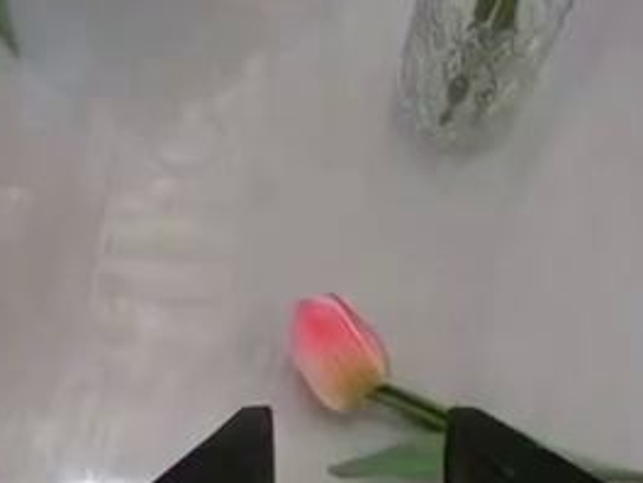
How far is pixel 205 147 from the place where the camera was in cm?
39.1

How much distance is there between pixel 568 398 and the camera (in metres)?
0.352

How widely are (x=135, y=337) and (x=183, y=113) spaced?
0.121 meters

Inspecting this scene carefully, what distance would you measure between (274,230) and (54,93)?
0.432 ft

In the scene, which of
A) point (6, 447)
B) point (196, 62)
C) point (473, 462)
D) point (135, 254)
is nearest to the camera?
point (473, 462)

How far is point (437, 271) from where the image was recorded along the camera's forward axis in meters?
0.374

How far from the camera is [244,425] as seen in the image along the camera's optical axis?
9.6 cm

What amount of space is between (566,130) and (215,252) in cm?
19.6

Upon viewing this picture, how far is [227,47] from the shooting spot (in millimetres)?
421

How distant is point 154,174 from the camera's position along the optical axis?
1.246ft

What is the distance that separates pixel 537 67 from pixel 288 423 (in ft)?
0.651

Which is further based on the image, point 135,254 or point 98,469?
point 135,254

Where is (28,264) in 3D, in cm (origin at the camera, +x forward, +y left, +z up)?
(35.0, 13.3, -1.1)

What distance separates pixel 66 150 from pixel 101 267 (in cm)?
6.6

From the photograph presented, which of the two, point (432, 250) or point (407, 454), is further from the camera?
point (432, 250)

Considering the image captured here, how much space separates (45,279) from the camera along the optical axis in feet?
1.139

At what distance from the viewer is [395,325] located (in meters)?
0.358

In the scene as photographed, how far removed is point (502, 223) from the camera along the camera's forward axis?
391 mm

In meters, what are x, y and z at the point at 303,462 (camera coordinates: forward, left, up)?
(0.324, 0.008, -0.092)

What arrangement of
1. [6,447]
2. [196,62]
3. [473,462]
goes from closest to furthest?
1. [473,462]
2. [6,447]
3. [196,62]

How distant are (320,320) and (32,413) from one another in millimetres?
126

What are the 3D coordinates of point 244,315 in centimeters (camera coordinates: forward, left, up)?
(35.1, 3.5, -3.4)

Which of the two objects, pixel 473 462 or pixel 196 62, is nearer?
pixel 473 462
